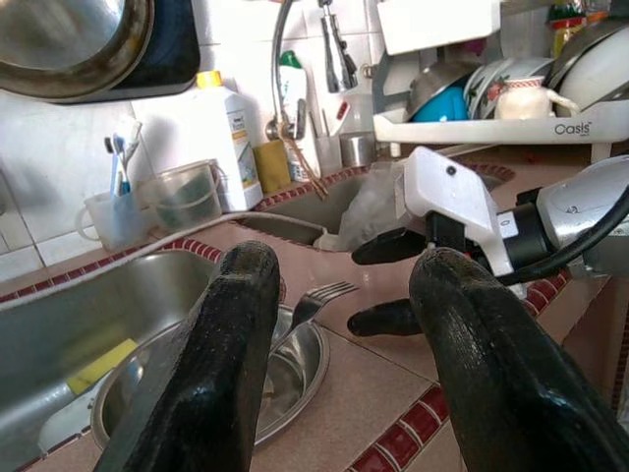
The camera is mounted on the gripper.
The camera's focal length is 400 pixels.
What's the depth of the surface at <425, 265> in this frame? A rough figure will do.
0.10 m.
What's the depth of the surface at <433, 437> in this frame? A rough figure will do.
0.23 m.
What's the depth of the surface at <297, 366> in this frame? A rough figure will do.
0.27 m.
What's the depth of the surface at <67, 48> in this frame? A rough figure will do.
0.49 m.
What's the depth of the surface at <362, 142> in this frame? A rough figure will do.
0.86 m.
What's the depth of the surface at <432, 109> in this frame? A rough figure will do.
0.83 m.
